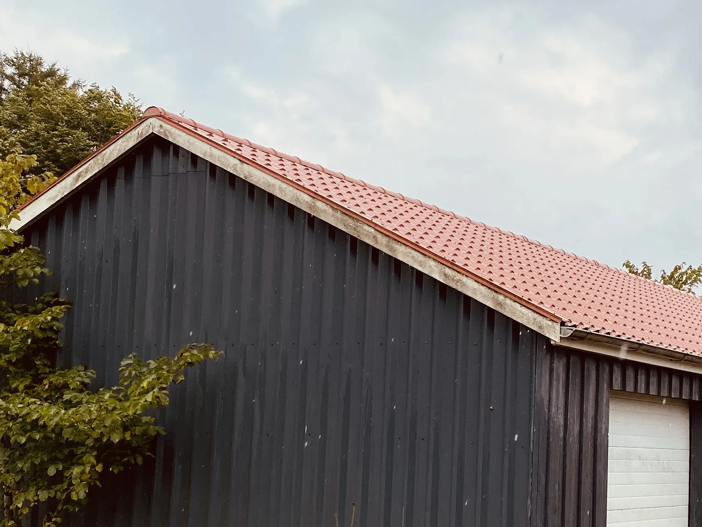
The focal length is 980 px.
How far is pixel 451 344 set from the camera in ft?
24.7

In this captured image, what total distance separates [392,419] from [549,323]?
5.51 ft

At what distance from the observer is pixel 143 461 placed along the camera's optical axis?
375 inches

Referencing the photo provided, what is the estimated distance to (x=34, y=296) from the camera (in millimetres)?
10925

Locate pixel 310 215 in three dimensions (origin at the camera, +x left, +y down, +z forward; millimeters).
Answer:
(328, -391, 8664)

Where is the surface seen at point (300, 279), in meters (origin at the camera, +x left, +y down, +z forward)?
(0.41, 0.15, 8.63)

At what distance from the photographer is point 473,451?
7.23 m

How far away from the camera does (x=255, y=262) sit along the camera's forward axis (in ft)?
29.6

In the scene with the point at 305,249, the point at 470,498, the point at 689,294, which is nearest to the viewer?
the point at 470,498

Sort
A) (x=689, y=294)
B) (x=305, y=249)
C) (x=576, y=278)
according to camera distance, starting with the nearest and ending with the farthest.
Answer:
(x=305, y=249)
(x=576, y=278)
(x=689, y=294)

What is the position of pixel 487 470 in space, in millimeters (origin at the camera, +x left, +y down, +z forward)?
(-1004, 1530, 7116)

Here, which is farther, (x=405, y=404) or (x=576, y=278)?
(x=576, y=278)

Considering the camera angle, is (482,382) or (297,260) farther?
(297,260)

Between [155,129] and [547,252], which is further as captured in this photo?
[547,252]

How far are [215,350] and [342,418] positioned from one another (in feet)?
5.03

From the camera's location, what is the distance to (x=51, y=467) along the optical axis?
29.2ft

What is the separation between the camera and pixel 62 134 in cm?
3340

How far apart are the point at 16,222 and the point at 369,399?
5.00 meters

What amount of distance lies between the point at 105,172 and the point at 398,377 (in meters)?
4.27

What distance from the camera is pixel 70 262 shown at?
1068 centimetres

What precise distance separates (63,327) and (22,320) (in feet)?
2.16

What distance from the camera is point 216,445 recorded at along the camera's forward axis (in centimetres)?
895

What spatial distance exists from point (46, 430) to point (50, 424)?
0.27 metres
